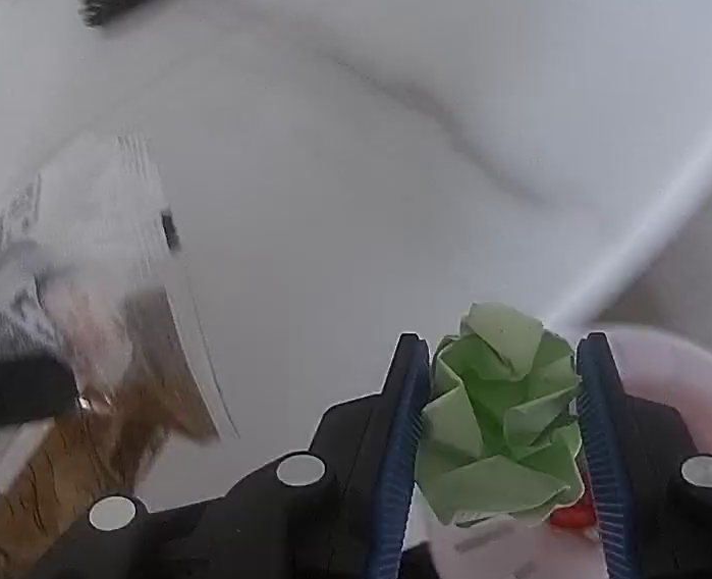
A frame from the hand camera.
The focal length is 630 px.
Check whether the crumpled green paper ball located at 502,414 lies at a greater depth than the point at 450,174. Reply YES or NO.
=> NO
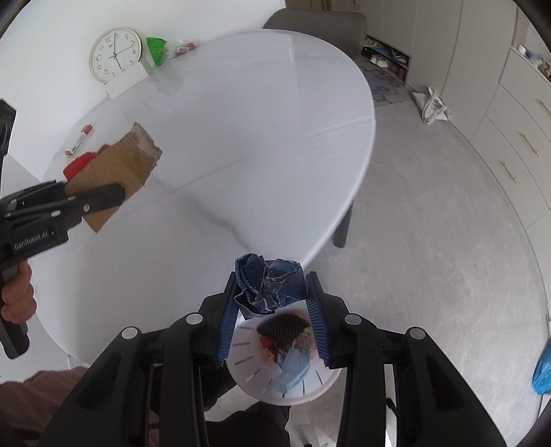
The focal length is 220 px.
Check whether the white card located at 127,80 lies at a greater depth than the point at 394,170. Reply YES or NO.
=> NO
